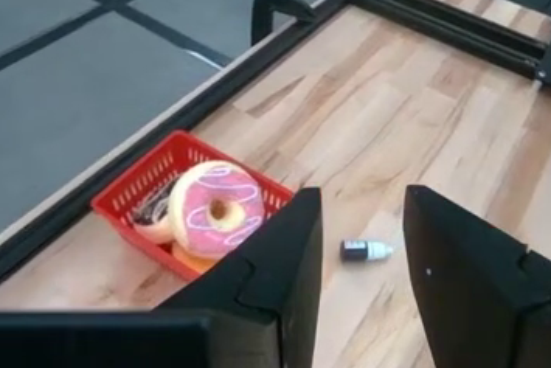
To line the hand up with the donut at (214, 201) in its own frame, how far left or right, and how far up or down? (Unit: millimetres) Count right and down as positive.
-101, 153
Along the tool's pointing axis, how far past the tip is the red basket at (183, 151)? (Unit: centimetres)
35.9
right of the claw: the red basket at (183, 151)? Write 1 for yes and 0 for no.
0
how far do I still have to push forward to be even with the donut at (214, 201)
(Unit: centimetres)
27.5
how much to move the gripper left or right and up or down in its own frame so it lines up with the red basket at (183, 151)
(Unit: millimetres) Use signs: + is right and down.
-149, 145
